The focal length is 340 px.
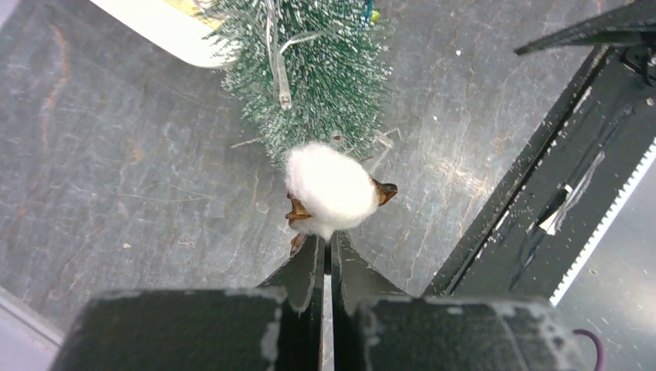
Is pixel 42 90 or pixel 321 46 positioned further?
pixel 42 90

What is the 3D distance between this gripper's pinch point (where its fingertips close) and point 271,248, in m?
0.331

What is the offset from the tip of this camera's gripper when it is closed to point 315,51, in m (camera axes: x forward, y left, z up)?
(0.042, 0.008, 0.096)

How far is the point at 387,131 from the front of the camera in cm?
46.4

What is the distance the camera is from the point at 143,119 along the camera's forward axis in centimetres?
46.7

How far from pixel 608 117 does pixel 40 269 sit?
0.820 metres

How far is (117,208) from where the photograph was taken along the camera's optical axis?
0.466m

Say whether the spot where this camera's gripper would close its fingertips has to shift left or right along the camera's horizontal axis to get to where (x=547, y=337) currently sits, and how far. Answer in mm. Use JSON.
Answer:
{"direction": "right", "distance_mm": 22}

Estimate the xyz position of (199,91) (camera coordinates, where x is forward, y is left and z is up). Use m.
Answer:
(0.467, 0.187, 0.134)

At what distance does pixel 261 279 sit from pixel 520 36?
1.622 feet

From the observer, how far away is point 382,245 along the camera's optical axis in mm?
461

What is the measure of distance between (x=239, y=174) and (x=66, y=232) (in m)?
0.257

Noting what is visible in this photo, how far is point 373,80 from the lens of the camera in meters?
0.236

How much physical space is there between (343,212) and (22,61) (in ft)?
1.976

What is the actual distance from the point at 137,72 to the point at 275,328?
1.779 feet

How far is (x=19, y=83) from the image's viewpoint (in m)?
0.470

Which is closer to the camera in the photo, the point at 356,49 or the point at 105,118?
the point at 356,49

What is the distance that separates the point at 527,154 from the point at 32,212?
699 millimetres

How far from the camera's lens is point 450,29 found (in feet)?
1.529

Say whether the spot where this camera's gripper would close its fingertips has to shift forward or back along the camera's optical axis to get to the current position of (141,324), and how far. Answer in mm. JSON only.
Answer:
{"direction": "back", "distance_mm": 118}

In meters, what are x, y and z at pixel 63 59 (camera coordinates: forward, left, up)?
(0.470, 0.383, 0.180)

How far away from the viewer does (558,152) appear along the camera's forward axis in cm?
46.1

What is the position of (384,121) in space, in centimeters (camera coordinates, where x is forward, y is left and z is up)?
(46.4, -7.1, 9.1)

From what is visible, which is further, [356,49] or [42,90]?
[42,90]

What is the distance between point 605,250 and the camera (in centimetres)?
45.6
